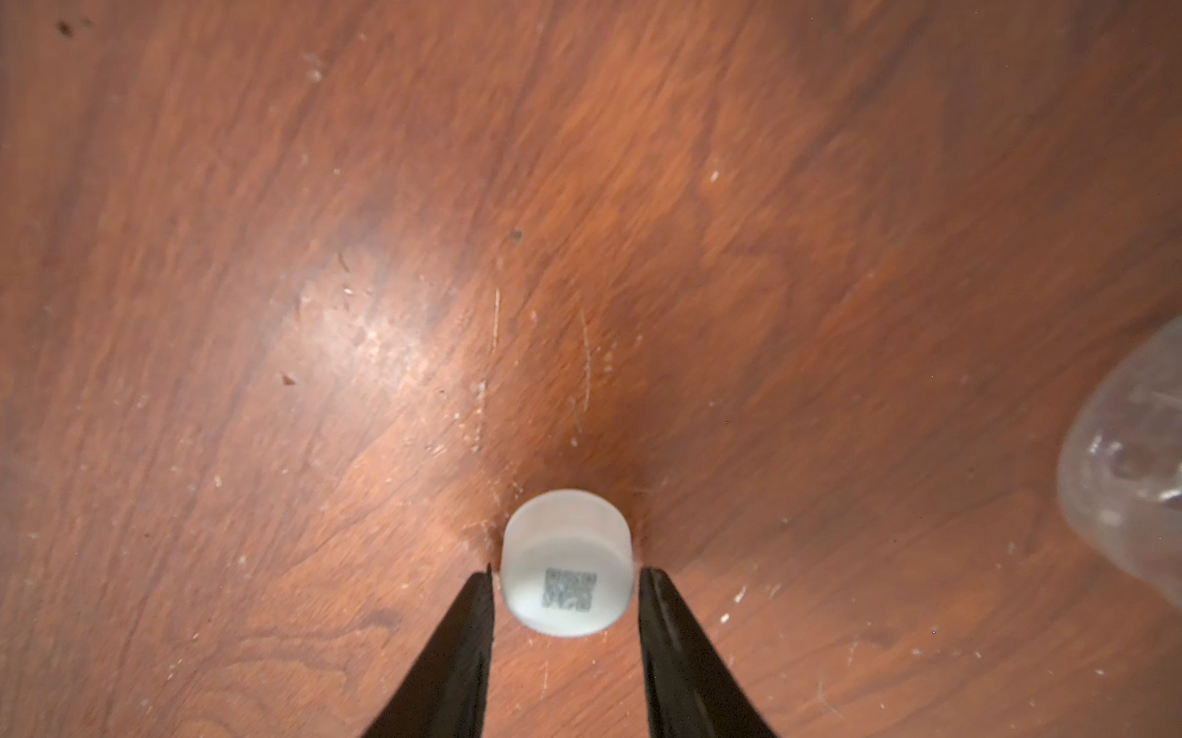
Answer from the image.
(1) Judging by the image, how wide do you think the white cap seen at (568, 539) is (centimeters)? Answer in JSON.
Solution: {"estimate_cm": 2.8}
